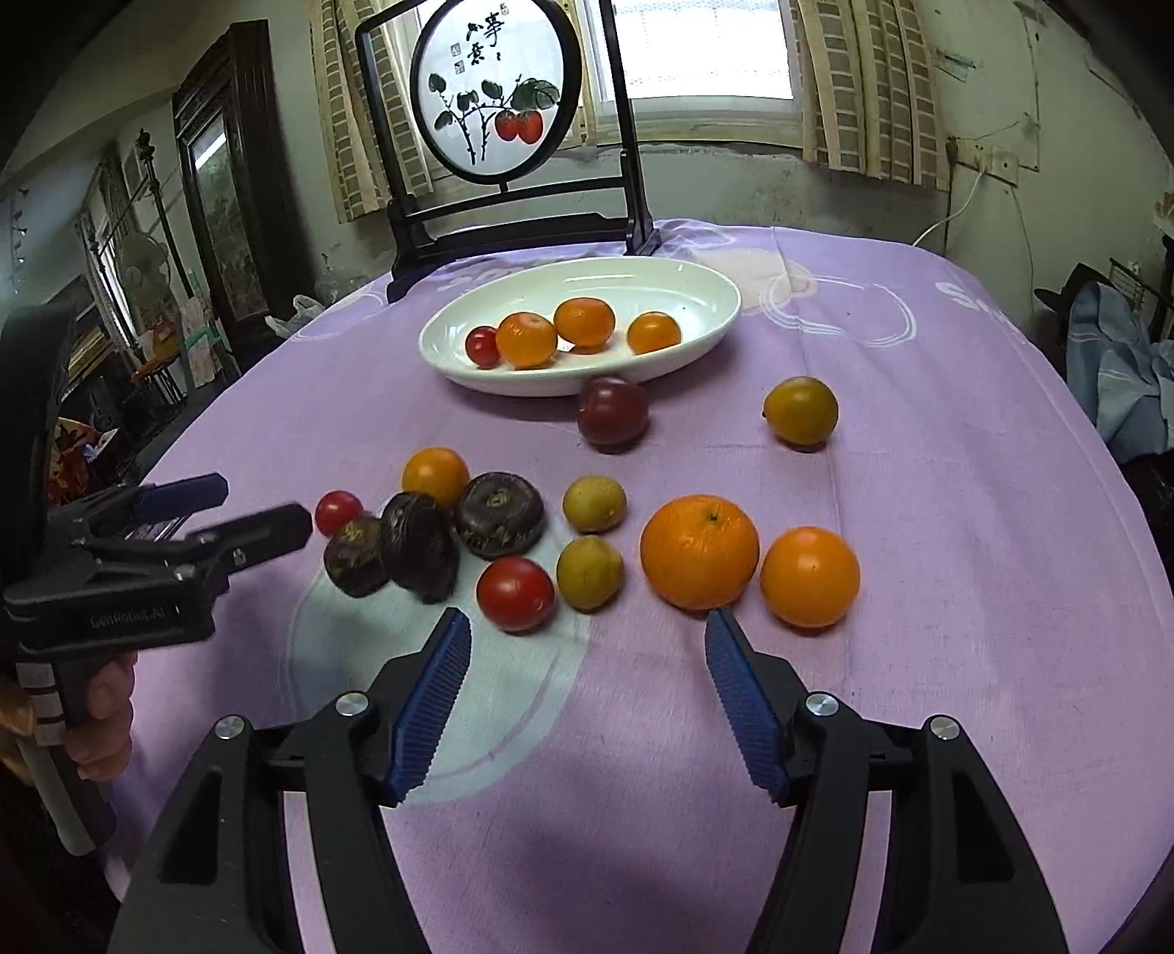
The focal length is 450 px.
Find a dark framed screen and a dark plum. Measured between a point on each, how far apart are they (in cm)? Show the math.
Dark framed screen: at (505, 132), depth ≈ 40.4 cm
Dark plum: at (612, 412), depth ≈ 23.3 cm
Gap in the image plane ≈ 41.2 cm
Depth gap = 40.4 − 23.3 = 17.1 cm
Total distance = √(gap in the image plane² + depth gap²) = √(41.2² + 17.1²) = 44.6 cm
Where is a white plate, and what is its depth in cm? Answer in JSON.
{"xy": [704, 290], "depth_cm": 35.2}
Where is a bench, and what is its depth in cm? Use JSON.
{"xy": [954, 514], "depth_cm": 17.3}
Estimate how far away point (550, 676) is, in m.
0.16
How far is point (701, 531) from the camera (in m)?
0.16
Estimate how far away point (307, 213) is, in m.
1.17
